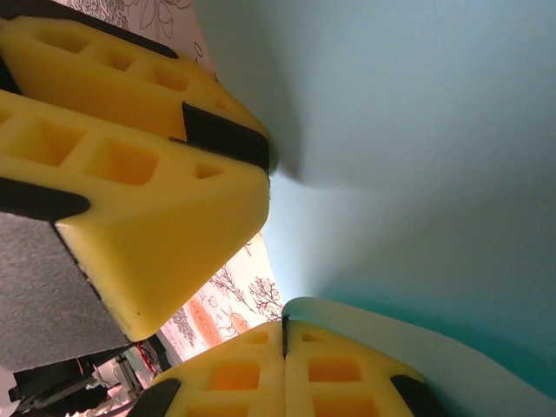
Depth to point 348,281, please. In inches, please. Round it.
3 inches

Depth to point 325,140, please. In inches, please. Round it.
3 inches

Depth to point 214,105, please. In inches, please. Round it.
3 inches

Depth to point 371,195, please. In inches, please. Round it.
3 inches

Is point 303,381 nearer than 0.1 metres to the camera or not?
Yes

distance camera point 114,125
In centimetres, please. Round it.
6 centimetres

